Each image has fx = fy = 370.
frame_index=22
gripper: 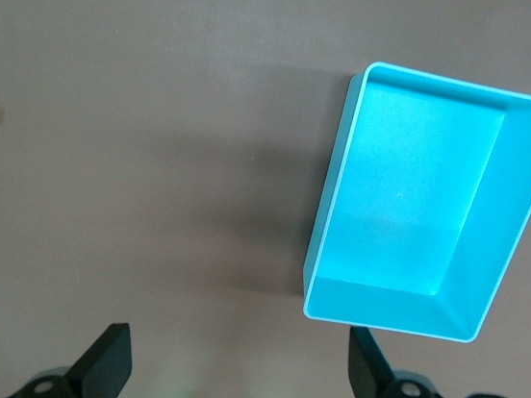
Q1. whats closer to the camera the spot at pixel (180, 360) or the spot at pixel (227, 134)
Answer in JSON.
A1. {"estimate": "spot at pixel (227, 134)"}

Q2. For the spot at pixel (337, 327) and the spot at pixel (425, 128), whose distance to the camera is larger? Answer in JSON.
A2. {"estimate": "spot at pixel (337, 327)"}

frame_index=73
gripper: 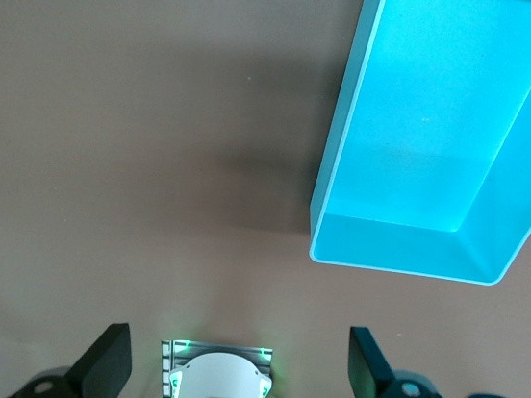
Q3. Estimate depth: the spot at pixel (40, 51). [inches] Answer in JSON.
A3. {"estimate_in": 16.5}

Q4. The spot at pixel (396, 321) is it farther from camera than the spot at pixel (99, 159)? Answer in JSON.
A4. {"estimate": true}

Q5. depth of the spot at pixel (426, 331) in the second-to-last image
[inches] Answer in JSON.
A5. {"estimate_in": 19.6}

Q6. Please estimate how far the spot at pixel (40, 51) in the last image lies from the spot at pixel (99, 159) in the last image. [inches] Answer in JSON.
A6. {"estimate_in": 5.5}

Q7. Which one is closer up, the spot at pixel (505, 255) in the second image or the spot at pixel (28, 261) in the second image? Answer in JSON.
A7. {"estimate": "spot at pixel (505, 255) in the second image"}

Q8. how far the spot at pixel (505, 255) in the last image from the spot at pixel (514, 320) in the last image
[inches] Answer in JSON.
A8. {"estimate_in": 10.6}

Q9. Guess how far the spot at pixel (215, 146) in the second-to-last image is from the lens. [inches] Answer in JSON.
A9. {"estimate_in": 20.3}

